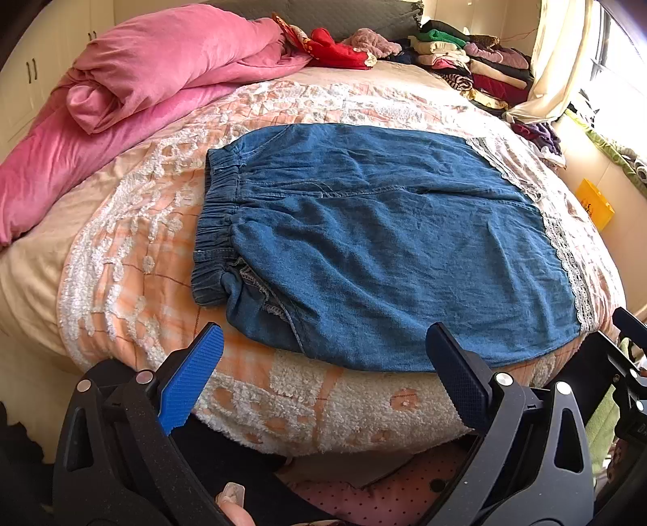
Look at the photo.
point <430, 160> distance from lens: 323 mm.
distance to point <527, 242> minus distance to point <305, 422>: 69 mm.
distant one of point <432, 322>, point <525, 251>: Point <525, 251>.
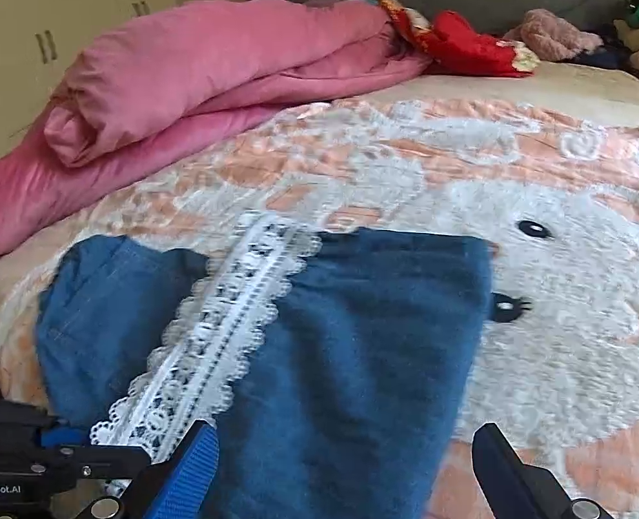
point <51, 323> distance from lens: 250 mm.
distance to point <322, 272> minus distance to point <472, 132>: -228 mm.
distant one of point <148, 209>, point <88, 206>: Point <88, 206>.
